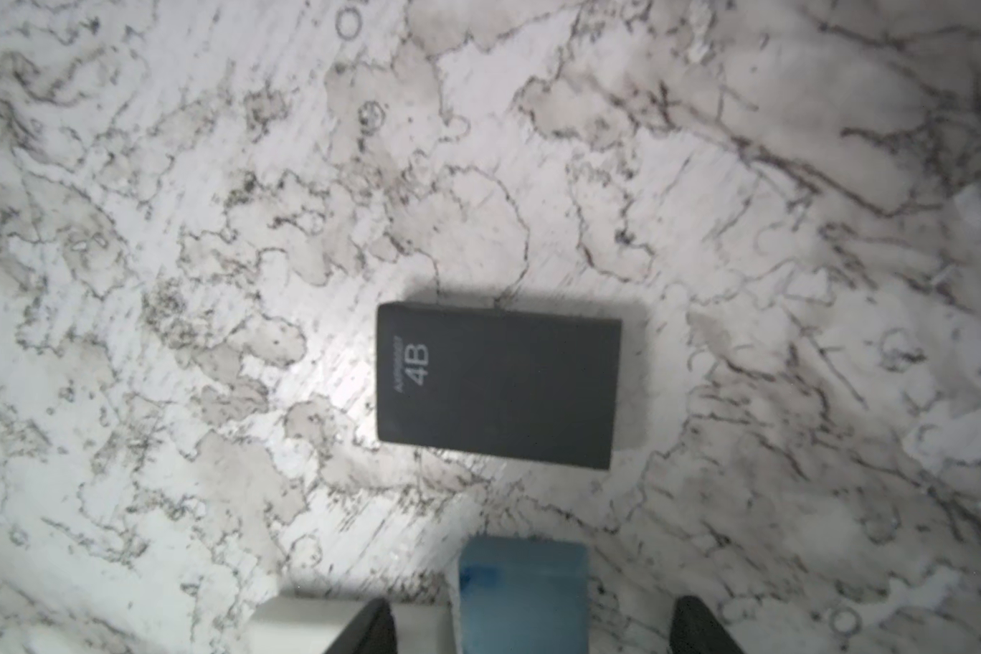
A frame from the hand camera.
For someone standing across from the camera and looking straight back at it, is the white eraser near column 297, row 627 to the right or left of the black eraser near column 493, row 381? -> right
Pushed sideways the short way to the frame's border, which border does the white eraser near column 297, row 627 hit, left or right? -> left
